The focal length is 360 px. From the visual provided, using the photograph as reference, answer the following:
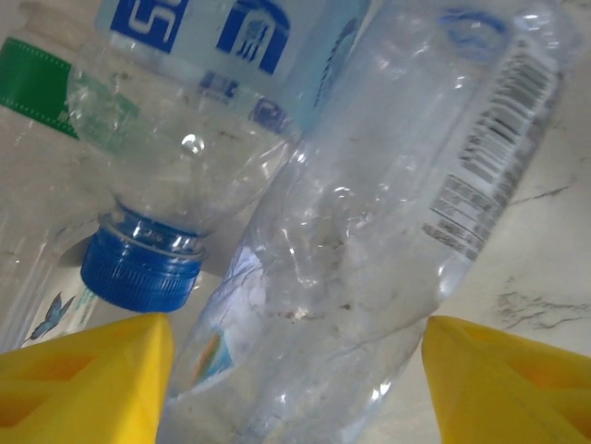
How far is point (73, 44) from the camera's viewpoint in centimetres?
9.7

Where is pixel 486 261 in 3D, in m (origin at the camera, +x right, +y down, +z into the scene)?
(0.064, 0.014, 0.119)

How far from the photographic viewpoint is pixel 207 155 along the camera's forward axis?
0.087 meters

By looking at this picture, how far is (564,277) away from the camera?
11.5 centimetres

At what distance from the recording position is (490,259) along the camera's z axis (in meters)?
0.119

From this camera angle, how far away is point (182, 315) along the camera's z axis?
13.7 cm

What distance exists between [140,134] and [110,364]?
55 mm

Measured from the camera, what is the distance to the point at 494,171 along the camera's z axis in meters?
0.068

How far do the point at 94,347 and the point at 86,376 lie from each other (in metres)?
0.011

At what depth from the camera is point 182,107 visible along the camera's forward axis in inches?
3.23

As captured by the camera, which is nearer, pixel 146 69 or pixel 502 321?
pixel 146 69

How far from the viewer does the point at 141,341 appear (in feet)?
0.257

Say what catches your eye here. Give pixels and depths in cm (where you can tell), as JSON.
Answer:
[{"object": "clear crumpled plastic bottle", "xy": [369, 213]}, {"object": "blue-capped bottle", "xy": [186, 139], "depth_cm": 8.7}]

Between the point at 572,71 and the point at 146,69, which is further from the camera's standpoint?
the point at 572,71

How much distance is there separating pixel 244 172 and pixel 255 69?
0.024 metres

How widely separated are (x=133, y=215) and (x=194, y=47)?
48mm

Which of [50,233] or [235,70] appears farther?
[50,233]

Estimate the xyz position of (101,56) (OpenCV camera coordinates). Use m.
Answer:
(-0.046, -0.039, 0.084)
